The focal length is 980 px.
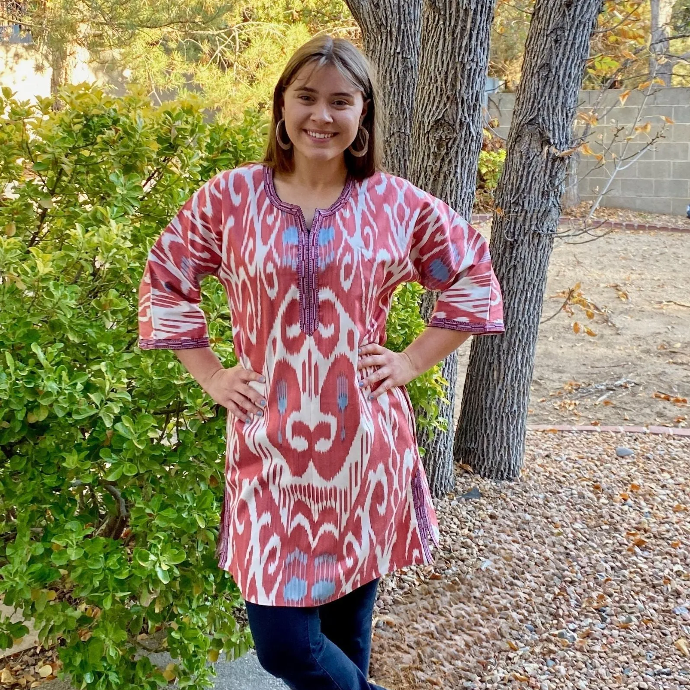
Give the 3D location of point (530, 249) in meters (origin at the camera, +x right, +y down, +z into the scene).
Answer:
(0.88, -0.45, 4.68)

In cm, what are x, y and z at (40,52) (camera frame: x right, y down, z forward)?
(-474, -455, 1512)

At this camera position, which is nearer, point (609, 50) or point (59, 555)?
point (59, 555)

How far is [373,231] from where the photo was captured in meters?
2.08

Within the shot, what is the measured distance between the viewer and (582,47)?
455 centimetres

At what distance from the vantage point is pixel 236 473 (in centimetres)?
213

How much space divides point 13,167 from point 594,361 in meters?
5.81

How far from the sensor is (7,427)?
2.67m

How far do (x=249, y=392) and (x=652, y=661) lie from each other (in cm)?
204

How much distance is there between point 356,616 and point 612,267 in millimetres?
10157

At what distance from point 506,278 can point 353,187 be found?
8.91ft

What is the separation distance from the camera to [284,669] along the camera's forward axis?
2031mm

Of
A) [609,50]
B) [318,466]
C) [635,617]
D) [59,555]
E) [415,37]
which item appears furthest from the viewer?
[609,50]

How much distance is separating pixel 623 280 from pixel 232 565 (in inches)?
378

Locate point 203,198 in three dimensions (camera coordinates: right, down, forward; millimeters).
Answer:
(-310, -320, 2126)

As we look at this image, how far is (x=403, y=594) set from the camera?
12.2ft

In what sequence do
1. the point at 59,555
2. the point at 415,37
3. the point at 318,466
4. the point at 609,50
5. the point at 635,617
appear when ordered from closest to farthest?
1. the point at 318,466
2. the point at 59,555
3. the point at 635,617
4. the point at 415,37
5. the point at 609,50

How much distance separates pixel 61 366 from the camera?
2621 mm

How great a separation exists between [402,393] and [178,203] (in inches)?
47.8

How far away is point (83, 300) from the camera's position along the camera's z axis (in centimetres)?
289

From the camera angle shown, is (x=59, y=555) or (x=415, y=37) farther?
(x=415, y=37)

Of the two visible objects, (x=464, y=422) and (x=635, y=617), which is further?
(x=464, y=422)

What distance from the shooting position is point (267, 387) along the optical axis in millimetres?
2061
